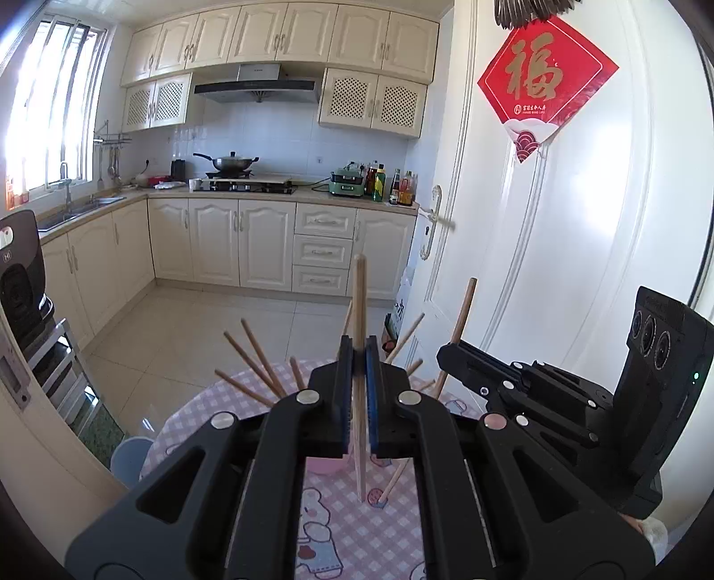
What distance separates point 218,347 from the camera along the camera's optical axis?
4.620 feet

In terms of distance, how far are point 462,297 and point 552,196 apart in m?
0.373

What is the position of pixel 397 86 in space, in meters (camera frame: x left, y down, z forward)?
(-0.281, -1.371, 1.656)

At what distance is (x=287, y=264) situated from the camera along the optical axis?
1.897m

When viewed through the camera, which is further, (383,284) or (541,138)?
(383,284)

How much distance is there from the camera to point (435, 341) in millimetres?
816

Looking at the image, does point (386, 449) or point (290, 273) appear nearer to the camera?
point (386, 449)

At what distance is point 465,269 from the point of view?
27.48 inches

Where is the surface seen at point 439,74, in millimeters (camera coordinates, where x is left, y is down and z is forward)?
(-549, -1365, 1455)

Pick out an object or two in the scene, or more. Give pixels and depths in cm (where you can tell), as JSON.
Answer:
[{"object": "white door", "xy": [558, 223], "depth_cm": 40.6}, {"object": "light blue stool", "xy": [129, 459]}, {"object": "pink checked tablecloth", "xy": [348, 526]}, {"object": "wooden chopstick", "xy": [359, 294], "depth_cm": 13.6}]

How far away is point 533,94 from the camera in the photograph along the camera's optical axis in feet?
1.293

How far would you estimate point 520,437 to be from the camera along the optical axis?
55 mm

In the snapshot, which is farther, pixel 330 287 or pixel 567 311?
pixel 330 287

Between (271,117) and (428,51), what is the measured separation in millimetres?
1338

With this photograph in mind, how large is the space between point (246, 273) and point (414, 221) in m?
1.247

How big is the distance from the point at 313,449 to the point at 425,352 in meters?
0.873

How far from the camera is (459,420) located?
72 millimetres

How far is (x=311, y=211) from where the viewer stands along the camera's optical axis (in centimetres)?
175.2
